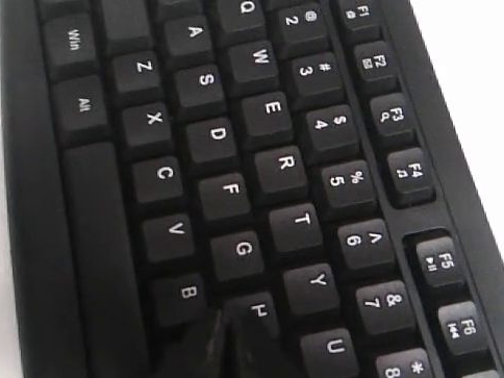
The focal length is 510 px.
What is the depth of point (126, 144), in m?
0.16
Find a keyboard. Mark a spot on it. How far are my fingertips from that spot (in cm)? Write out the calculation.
Where the fingertips would meet: at (227, 374), depth ~ 12.0 cm
Keyboard: at (238, 156), depth ~ 16.4 cm
Ahead = object depth - fingertip depth = 16.4 - 12.0 = 4.4 cm
Right of the fingertips ~ 0.4 cm
Down from the fingertips ~ -5.7 cm
Total distance = sqrt(ahead**2 + right**2 + down**2) = sqrt(4.4**2 + 0.4**2 + (-5.7)**2) = 7.2 cm
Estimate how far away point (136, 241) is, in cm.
15.7
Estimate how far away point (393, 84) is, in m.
0.17
